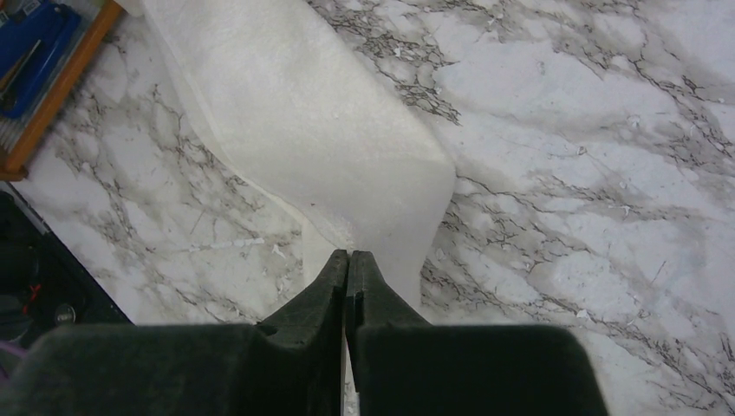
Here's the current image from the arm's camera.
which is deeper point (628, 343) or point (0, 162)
point (0, 162)
